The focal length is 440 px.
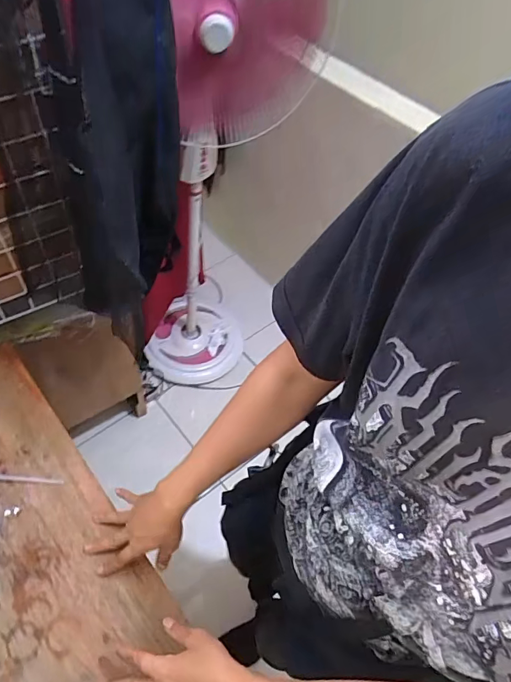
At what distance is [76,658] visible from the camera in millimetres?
533

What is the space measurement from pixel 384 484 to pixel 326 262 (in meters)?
0.187

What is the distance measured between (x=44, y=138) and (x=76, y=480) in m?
0.529

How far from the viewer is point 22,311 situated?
2.712ft

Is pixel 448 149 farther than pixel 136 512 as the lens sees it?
No

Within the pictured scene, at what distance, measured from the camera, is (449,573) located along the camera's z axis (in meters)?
0.286

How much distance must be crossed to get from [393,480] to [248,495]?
0.400 meters

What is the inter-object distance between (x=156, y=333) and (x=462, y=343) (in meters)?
1.466

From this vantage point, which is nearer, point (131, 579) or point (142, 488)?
point (131, 579)

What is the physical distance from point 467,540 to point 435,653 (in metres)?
0.141

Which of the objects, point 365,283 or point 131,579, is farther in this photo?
point 131,579

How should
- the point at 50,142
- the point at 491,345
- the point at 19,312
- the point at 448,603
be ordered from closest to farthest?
the point at 491,345 < the point at 448,603 < the point at 50,142 < the point at 19,312

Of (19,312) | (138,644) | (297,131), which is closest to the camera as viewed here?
(138,644)

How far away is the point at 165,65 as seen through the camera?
789mm

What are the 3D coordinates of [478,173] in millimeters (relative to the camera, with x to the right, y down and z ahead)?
(112, -85, 250)

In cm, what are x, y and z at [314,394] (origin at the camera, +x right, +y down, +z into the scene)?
(6.1, 6.1, 49.4)

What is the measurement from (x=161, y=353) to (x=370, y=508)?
1341 millimetres

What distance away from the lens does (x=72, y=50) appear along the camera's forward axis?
0.713 metres

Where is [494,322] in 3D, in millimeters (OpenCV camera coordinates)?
(123, -8, 251)

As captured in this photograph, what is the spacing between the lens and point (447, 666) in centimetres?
34.1

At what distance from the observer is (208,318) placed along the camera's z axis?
172.6cm

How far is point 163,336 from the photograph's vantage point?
1.669 metres

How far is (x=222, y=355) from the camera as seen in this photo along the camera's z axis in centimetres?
167.8
